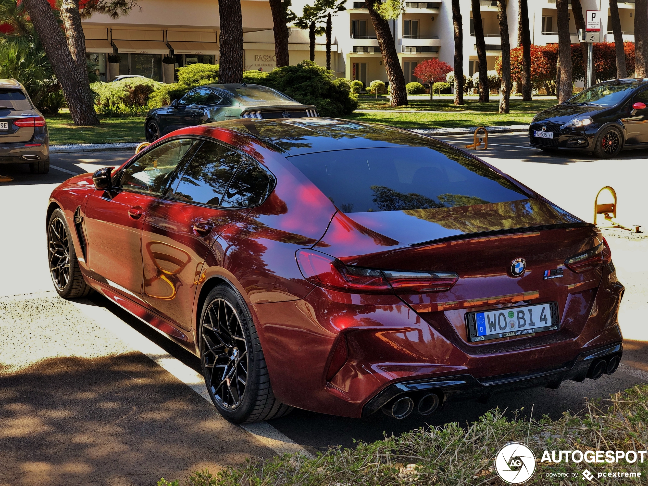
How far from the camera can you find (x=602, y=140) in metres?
16.8

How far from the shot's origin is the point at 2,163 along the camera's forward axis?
13.2 meters

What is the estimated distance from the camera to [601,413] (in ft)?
12.0

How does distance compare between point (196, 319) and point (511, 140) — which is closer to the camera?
point (196, 319)

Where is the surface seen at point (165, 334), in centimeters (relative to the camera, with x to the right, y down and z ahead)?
(-98, 56, 455)

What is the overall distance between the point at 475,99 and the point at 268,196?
148 feet

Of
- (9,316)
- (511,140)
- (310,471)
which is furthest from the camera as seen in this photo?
(511,140)

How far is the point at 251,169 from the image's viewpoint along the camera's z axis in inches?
162

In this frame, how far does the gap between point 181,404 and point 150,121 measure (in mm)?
15755

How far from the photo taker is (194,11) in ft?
151

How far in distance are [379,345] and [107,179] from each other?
9.51 feet

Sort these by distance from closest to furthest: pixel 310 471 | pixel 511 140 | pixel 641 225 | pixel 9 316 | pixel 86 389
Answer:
pixel 310 471 → pixel 86 389 → pixel 9 316 → pixel 641 225 → pixel 511 140

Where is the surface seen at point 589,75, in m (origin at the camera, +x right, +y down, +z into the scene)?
(7.18, -4.52, 19.92)

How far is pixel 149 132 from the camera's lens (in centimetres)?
1920

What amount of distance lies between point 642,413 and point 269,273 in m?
1.85

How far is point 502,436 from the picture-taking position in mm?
3230

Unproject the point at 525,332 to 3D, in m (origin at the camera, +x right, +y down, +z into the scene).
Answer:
(0.94, 0.42, 3.44)

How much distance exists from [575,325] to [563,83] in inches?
1063

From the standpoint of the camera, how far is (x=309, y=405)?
342 centimetres

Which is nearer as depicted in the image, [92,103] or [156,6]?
[92,103]

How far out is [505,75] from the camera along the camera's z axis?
29.5m

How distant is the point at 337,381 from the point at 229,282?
0.85 m
